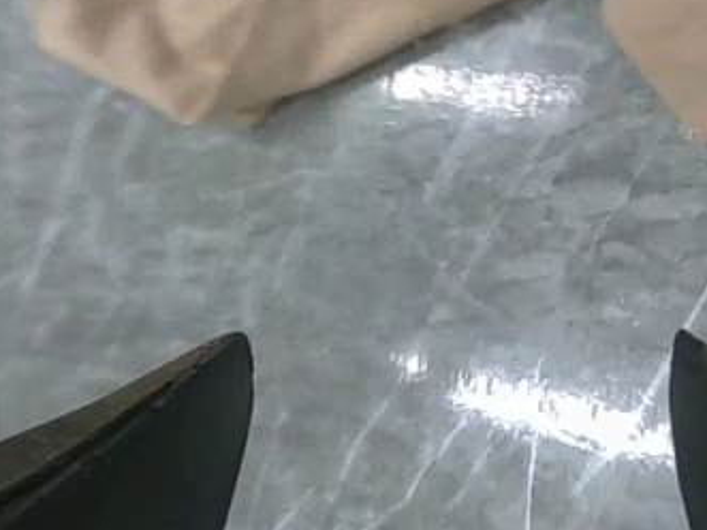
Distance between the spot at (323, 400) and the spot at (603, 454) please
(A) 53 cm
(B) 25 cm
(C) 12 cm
C
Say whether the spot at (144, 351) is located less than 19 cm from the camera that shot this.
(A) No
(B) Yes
A
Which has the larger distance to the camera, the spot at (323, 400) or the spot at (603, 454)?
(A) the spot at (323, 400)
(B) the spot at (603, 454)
A
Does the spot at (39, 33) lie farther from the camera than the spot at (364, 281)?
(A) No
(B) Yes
B
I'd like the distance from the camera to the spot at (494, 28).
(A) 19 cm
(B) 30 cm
B
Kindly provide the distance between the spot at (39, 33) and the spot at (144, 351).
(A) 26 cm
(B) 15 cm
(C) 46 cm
B
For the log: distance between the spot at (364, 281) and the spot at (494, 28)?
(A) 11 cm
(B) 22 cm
A
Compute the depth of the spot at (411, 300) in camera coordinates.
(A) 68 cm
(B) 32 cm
B
